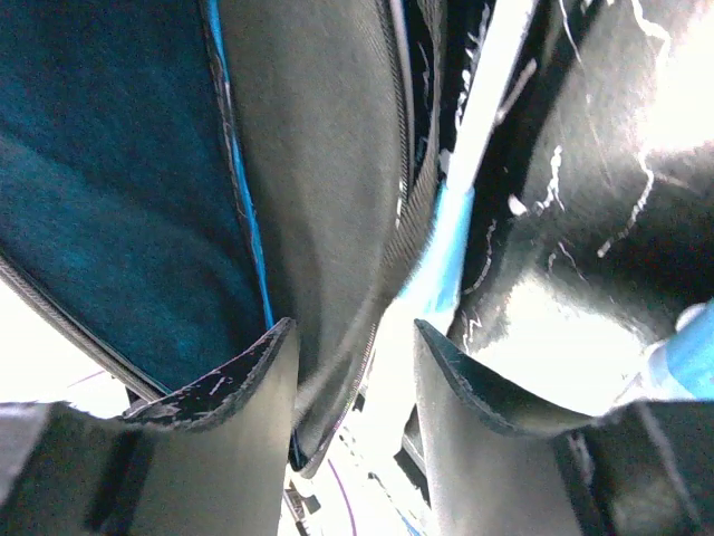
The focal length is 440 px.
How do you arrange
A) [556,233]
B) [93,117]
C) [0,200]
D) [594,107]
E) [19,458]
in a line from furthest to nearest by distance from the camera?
[93,117] → [0,200] → [556,233] → [594,107] → [19,458]

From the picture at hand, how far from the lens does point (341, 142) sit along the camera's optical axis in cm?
17.5

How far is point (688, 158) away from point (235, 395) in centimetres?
10.0

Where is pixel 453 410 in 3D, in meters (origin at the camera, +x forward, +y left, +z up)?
(0.085, -0.018, -0.027)

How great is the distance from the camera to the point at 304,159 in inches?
7.88

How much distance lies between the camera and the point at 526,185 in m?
0.123

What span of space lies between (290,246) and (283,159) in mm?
46

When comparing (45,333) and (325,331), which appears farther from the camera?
(45,333)

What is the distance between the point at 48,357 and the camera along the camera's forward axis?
0.669 meters

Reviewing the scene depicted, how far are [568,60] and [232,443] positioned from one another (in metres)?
0.106

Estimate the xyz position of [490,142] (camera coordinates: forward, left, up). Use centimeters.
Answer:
(12.8, -3.8, 3.8)

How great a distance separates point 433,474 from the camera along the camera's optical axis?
0.109 meters

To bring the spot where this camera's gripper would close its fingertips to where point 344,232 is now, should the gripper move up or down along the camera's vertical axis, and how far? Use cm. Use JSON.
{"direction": "up", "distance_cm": 3.7}

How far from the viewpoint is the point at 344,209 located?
0.189m

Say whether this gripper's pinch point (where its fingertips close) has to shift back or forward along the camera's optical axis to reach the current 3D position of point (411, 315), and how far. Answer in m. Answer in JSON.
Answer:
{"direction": "forward", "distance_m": 0.027}

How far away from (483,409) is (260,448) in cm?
4.8

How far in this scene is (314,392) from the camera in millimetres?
237

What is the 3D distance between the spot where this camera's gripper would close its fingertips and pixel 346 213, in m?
0.060

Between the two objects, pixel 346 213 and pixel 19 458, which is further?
pixel 346 213

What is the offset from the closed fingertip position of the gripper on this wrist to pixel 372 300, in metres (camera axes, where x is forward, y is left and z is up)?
(0.039, -0.006, 0.007)

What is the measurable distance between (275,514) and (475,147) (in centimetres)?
10.4

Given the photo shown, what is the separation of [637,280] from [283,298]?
188 mm

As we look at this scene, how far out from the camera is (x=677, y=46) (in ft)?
0.264

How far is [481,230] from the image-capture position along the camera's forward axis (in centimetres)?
14.6

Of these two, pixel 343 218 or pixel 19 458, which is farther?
pixel 343 218

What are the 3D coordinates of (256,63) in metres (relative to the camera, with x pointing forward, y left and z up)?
(0.198, 0.048, 0.096)

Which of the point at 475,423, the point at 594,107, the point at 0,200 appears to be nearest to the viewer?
the point at 475,423
